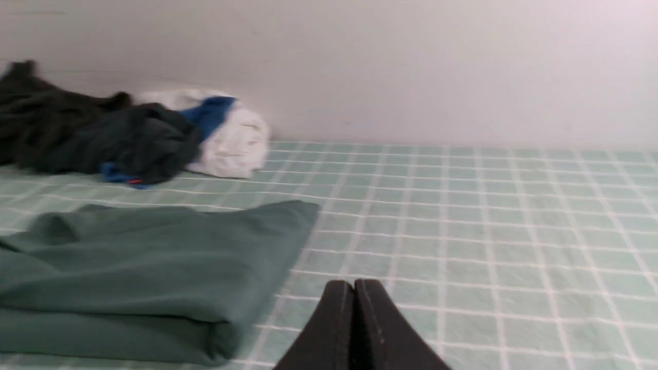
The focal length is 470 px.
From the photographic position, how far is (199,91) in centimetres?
79.5

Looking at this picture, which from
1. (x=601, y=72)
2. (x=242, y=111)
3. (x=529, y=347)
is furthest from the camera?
(x=242, y=111)

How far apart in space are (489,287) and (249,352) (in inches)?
8.86

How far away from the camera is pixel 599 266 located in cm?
46.2

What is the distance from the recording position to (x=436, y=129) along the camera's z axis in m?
0.752

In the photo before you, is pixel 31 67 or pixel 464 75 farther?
pixel 31 67

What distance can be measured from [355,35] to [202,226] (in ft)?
1.273

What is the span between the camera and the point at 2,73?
2.778 ft

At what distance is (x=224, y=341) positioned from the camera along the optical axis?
1.151 feet

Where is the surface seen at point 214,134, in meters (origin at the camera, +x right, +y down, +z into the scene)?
(-0.197, -0.093, 0.736)

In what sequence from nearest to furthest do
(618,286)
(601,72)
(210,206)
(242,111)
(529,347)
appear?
(529,347), (618,286), (210,206), (601,72), (242,111)

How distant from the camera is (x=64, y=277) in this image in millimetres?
397

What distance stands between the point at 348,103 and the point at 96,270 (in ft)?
1.553

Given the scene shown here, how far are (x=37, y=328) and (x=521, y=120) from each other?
66.4 centimetres

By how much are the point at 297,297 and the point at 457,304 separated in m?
0.145

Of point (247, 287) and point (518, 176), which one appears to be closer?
point (247, 287)

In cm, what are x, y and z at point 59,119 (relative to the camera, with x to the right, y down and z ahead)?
(-42.8, -11.4, 71.8)

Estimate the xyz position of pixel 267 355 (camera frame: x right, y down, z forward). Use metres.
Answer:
(-0.056, 0.128, 0.368)

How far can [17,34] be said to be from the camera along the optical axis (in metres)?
0.818

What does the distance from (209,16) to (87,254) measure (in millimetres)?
439

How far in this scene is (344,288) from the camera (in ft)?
0.356

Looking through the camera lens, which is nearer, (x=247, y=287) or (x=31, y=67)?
(x=247, y=287)

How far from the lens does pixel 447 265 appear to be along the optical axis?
0.471 metres
